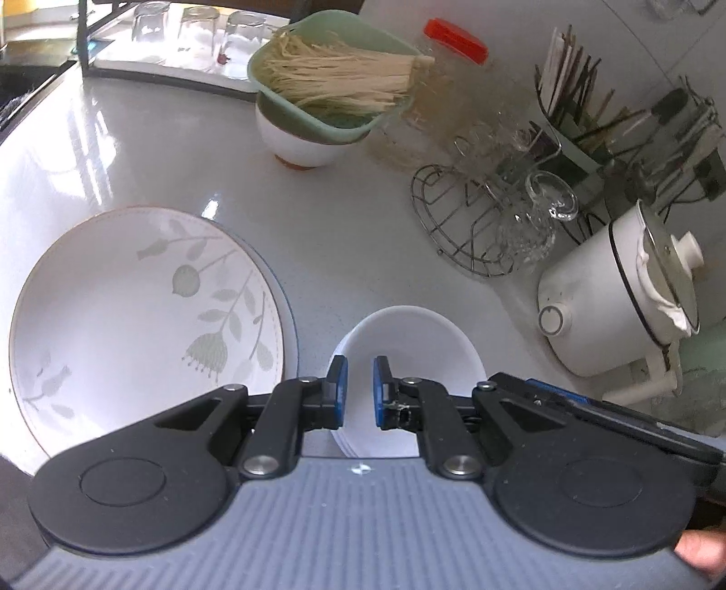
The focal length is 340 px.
Looking at this photo, is the point at (552,528) or the point at (324,166) farther from where the picture was taken? Answer: the point at (324,166)
Point to the red-lidded jar, then give the depth in centimetres. Write "none" for anything that's not in the picture. Answer: (435,91), 34.4 cm
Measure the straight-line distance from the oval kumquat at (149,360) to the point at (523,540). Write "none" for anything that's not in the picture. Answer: none
I want to know how far the utensil holder at (576,155) is from the camera. Write "none" for anything that's not in the picture. Answer: 40.8 cm
Find the white electric pot and give the pixel. Write "none" for anything that's not in the picture. Answer: (626,300)
floral plate visible? Answer: yes
Report the point-to-point distance between the point at (248,58) and the point at (353,221). Answer: 27.2 cm
